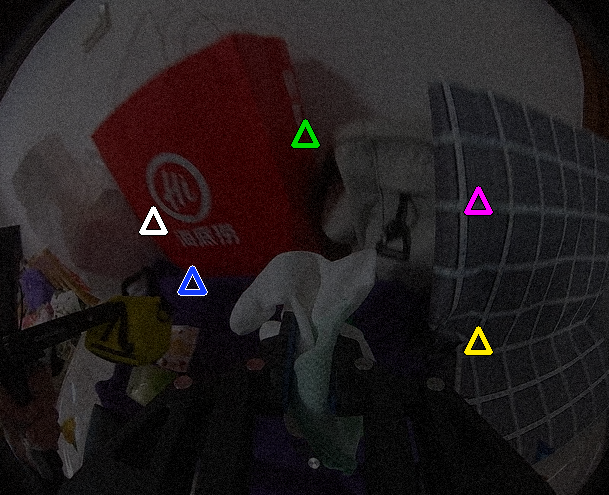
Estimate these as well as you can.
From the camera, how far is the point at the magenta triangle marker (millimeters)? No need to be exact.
112

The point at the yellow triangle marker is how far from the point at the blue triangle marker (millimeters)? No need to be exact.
329

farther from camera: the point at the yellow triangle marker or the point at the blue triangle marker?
point at the blue triangle marker

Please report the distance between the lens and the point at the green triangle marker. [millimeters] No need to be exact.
233

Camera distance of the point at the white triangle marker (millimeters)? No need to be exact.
250

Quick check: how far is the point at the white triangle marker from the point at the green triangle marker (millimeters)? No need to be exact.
215

